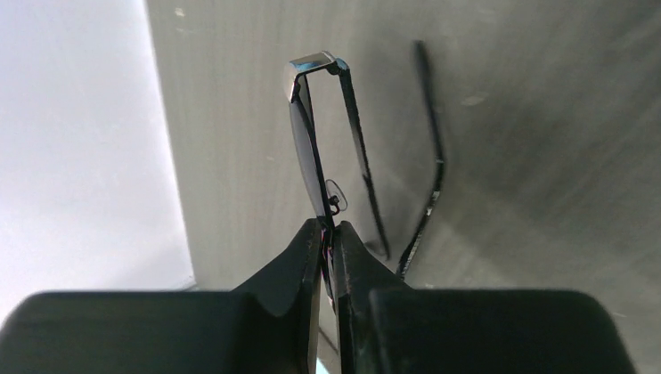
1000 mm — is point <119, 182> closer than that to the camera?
Yes.
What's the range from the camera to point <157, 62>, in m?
0.451
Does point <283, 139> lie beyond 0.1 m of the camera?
Yes.
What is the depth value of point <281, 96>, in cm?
23.1
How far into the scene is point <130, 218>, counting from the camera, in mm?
652
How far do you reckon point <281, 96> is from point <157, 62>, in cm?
29.6
